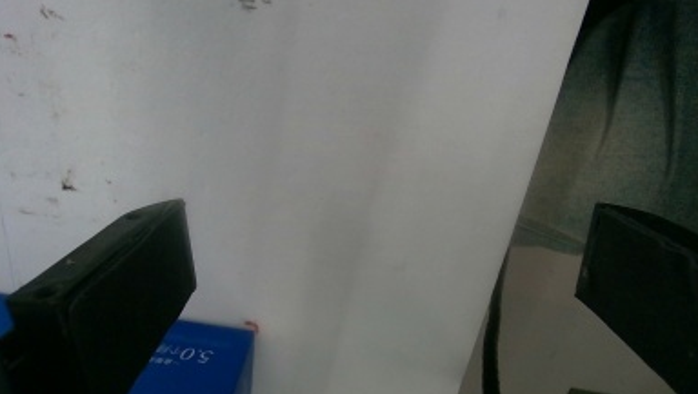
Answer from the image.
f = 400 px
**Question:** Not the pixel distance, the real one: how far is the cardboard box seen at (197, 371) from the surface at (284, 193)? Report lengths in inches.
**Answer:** Approximately 4.3 inches.

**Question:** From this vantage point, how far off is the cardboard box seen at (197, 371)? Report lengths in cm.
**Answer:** Roughly 21.3 centimetres.

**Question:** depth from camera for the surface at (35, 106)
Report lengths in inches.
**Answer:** 8.1 inches from the camera.

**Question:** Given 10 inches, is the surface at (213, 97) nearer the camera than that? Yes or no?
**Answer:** yes

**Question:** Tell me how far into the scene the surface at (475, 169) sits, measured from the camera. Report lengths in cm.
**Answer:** Its depth is about 21.8 centimetres.

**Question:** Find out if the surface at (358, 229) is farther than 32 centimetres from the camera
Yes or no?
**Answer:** no

